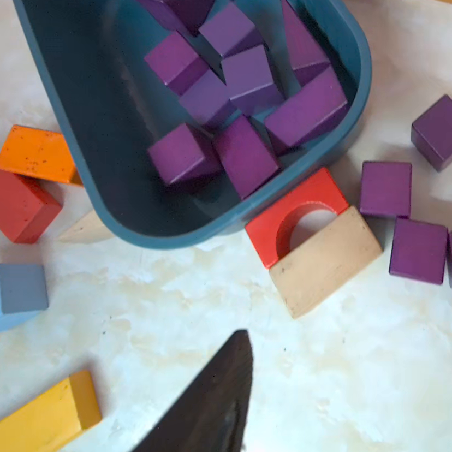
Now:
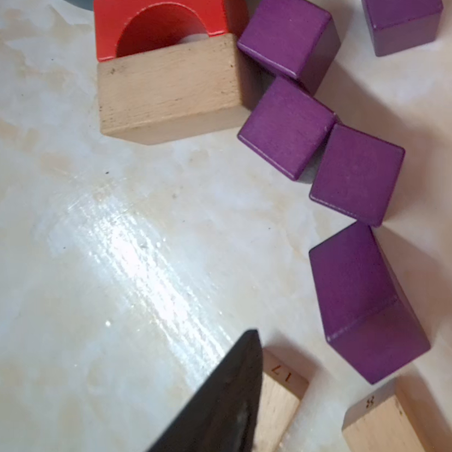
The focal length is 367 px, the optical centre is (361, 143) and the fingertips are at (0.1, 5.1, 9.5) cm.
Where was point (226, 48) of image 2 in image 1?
[354, 217]
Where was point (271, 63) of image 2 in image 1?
[388, 213]
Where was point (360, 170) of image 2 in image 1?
out of view
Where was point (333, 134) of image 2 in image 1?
[451, 240]
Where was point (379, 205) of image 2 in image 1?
out of view
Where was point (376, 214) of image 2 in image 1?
out of view
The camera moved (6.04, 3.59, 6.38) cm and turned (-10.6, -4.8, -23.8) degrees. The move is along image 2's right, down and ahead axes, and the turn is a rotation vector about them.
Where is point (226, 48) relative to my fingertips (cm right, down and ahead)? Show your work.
Same point in image 1: (354, 217)
Lens distortion: small
Corrected for the turn = (354, 217) rotated by (10.6, 4.8, 23.8) degrees = (369, 147)
Parallax in x = 369 - 226 = 143 px
Pixels from centre = 369 - 361 = 8 px
Depth = (focal length * move right - pixels from centre * move ahead) / parallax = (367 * 6.04 - 8 * 6.38) / 143 = (2216.68 - 51.04) / 143 = 2165.64 / 143 = 15.1 cm
Right of the camera: about -5.6 cm
Down from the camera: about -3.6 cm
Offset = (right, down, depth) - fingertips = (-5.6, -3.6, 15.1) - (0.1, 5.1, 9.5) = (-5.7, -8.7, 5.6) cm
Between the fingers? no
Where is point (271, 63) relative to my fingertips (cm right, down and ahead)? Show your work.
Same point in image 1: (388, 213)
Lens distortion: small
Corrected for the turn = (388, 213) rotated by (10.6, 4.8, 23.8) degrees = (401, 157)
Parallax in x = 401 - 271 = 130 px
Pixels from centre = 401 - 361 = 40 px
Depth = (focal length * move right - pixels from centre * move ahead) / parallax = (367 * 6.04 - 40 * 6.38) / 130 = (2216.68 - 255.2) / 130 = 1961.48 / 130 = 15.1 cm
Right of the camera: about -3.7 cm
Down from the camera: about -3.1 cm
Offset = (right, down, depth) - fingertips = (-3.7, -3.1, 15.1) - (0.1, 5.1, 9.5) = (-3.8, -8.2, 5.6) cm
Between the fingers? no
